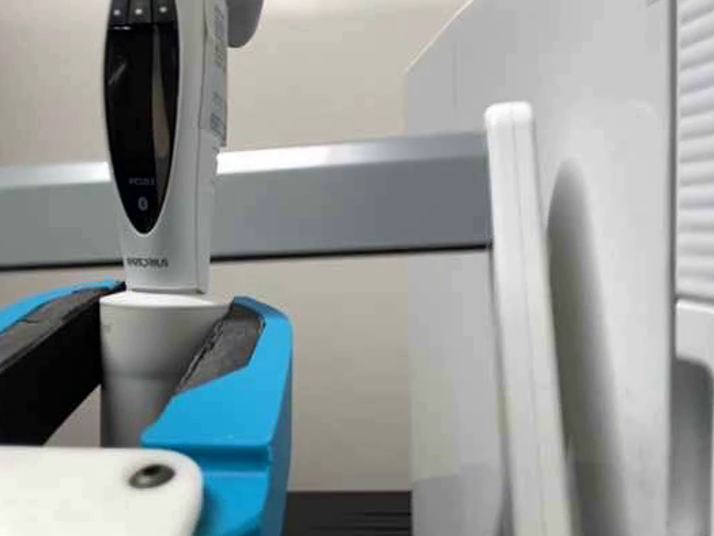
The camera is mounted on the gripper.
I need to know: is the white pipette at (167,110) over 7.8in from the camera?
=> No
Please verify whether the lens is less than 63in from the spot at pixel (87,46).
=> Yes
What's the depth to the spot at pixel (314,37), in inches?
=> 36.0in
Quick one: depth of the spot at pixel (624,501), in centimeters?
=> 23.9cm
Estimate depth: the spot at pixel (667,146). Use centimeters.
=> 20.8cm
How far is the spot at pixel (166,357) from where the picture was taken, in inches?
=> 4.6in
